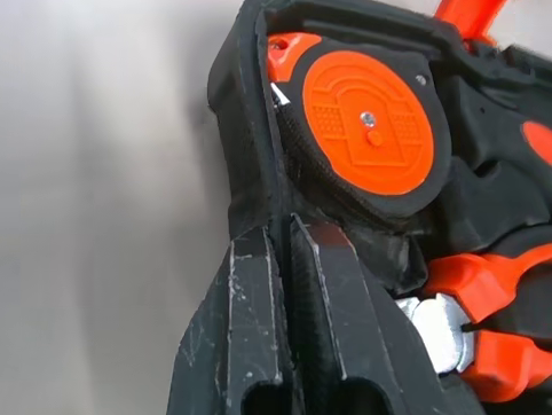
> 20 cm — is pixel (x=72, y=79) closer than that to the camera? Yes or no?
Yes
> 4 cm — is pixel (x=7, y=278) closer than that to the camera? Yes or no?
No
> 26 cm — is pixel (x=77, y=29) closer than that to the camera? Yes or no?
Yes
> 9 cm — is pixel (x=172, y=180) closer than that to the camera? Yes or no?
No
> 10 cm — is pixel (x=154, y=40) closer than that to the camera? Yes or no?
No
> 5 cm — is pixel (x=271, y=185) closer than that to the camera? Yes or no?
No
